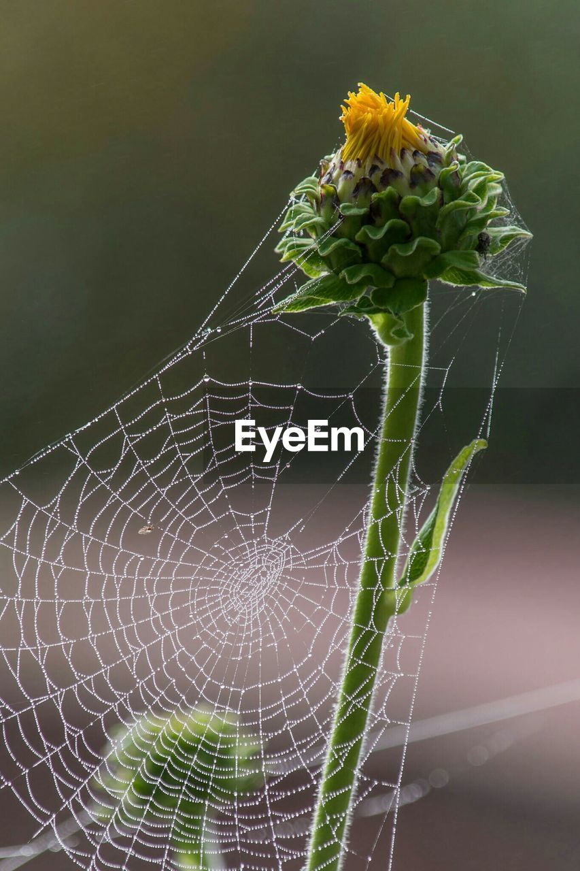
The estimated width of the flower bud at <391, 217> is 0.031 m.
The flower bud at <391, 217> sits 0.154 m from the camera.
